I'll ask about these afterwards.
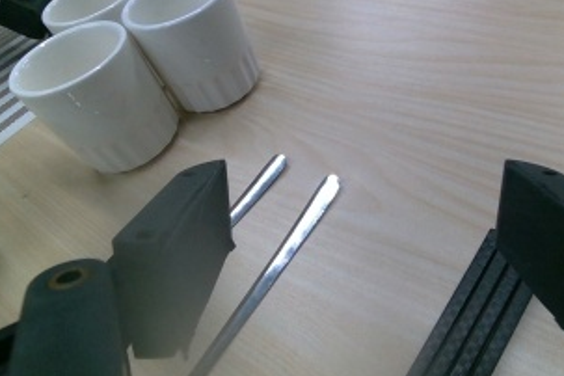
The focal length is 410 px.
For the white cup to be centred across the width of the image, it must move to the right.
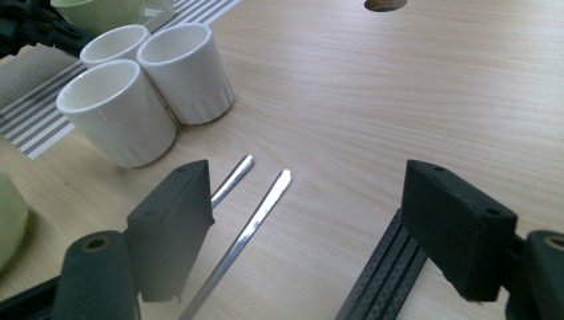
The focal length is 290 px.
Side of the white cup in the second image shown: left.
